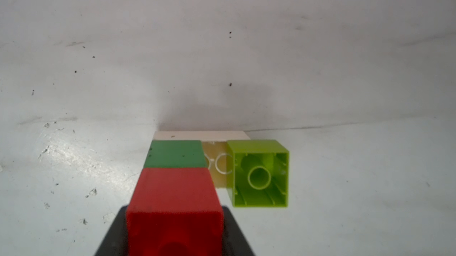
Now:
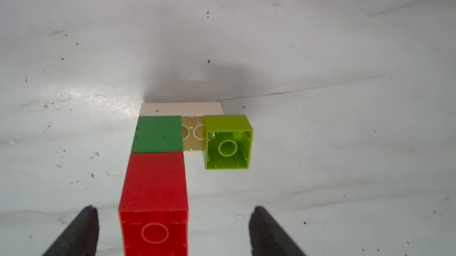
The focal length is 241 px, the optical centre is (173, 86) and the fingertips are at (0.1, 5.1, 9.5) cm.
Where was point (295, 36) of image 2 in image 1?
[322, 63]
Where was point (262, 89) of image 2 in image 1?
[289, 121]
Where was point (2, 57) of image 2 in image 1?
[13, 66]
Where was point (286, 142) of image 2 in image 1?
[321, 192]
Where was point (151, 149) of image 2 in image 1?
[168, 165]
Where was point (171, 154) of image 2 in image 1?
[191, 170]
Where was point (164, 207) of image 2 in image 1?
[189, 208]
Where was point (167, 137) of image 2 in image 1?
[186, 156]
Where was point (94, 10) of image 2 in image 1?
[115, 24]
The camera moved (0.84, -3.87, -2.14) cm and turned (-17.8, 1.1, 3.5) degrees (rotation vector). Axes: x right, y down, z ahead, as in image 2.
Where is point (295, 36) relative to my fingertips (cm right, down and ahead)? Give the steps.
In image 1: (322, 63)
Lens distortion: small
Corrected for the turn = (322, 63) rotated by (17.8, -1.1, -3.5) degrees = (324, -27)
Parallax in y = -27 - 36 = -63 px
Pixels from centre = -27 - 86 = -113 px
Depth = (focal length · move down - pixels from centre · move ahead) / parallax = (241 · (-3.87) - (-113) · (-2.14)) / (-63) = (-932.67 - 241.82) / (-63) = -1174.49 / (-63) = 18.6 cm
Right of the camera ≈ 9.4 cm
Down from the camera ≈ -3.6 cm
Offset = (right, down, depth) - fingertips = (9.4, -3.6, 18.6) - (0.1, 5.1, 9.5) = (9.3, -8.7, 9.1) cm
Between the fingers? no
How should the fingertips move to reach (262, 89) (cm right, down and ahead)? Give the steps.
In image 1: (289, 121)
Lens distortion: small
Corrected for the turn = (289, 121) rotated by (17.8, -1.1, -3.5) degrees = (284, 39)
Parallax in y = 39 - 89 = -50 px
Pixels from centre = 39 - 86 = -47 px
Depth = (focal length · move down - pixels from centre · move ahead) / parallax = (241 · (-3.87) - (-47) · (-2.14)) / (-50) = (-932.67 - 100.58) / (-50) = -1033.25 / (-50) = 20.7 cm
Right of the camera = (x - centre x) · depth / focal length = (262 - 173) · 20.7 / 241 = 7.6 cm
Down from the camera = (y - centre y) · depth / focal length = (89 - 86) · 20.7 / 241 = 0.3 cm
Offset = (right, down, depth) - fingertips = (7.6, 0.3, 20.7) - (0.1, 5.1, 9.5) = (7.5, -4.8, 11.2) cm
Between the fingers? no
